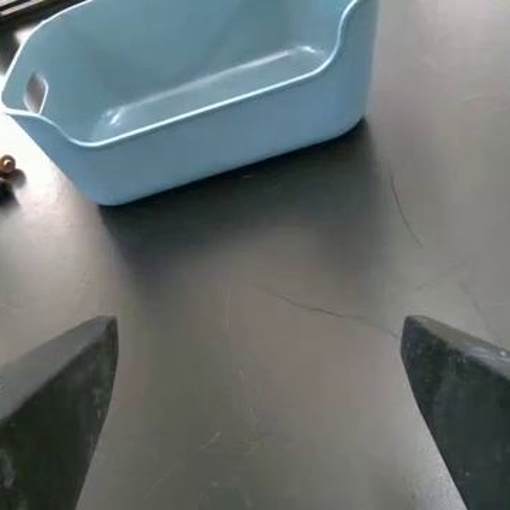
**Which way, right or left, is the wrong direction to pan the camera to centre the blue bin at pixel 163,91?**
Right.

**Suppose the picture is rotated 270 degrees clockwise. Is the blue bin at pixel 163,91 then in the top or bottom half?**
Bottom.

